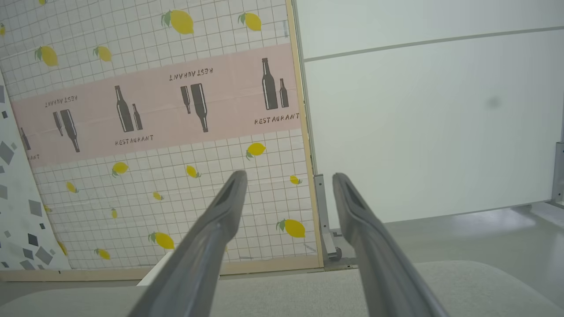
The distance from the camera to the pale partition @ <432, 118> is nine hundred fifty-nine millimetres.
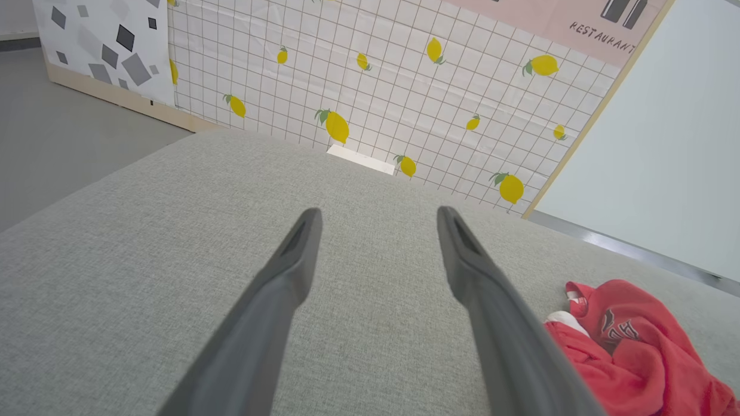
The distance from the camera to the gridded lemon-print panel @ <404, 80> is eight hundred one millimetres.
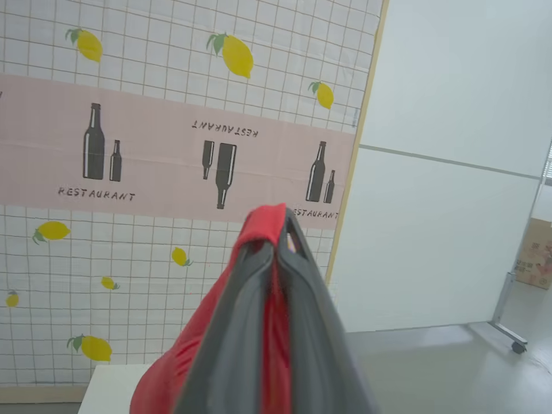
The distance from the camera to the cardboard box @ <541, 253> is two thousand three hundred eighty-nine millimetres.
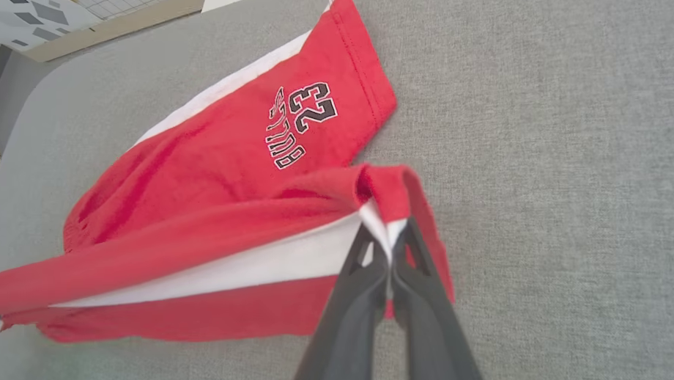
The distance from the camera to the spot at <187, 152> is three hundred millimetres.
